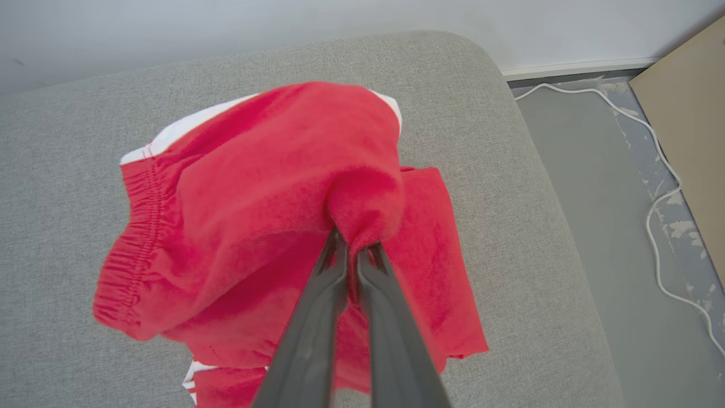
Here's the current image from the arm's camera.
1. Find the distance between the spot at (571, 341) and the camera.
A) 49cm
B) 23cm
B) 23cm
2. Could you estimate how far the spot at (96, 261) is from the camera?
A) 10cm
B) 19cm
B) 19cm
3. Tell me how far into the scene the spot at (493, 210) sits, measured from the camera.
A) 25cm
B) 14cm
A) 25cm
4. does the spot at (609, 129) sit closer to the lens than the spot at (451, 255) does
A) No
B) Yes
A) No
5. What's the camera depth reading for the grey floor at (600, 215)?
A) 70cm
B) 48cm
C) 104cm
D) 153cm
A) 70cm
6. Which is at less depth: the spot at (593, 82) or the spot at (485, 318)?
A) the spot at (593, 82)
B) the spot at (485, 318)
B) the spot at (485, 318)
